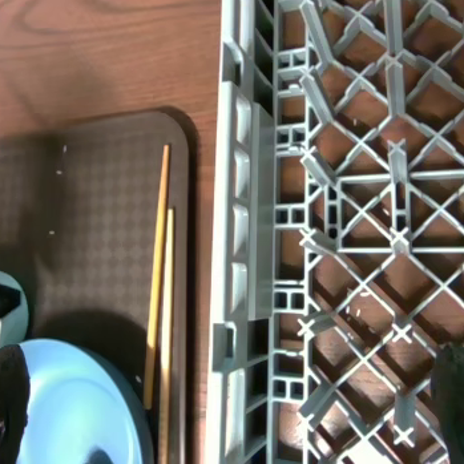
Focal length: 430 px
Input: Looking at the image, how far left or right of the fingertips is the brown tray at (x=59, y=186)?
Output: About 7.4 in to the left, I think.
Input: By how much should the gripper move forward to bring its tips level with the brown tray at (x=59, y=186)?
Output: 14.1 in along the approach axis.
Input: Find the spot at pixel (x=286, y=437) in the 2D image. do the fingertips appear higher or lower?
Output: In the 2D image, the fingertips appear higher than the spot at pixel (x=286, y=437).
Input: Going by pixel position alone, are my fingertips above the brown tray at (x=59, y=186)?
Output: No.
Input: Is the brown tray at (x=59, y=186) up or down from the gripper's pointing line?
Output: You'd move down.
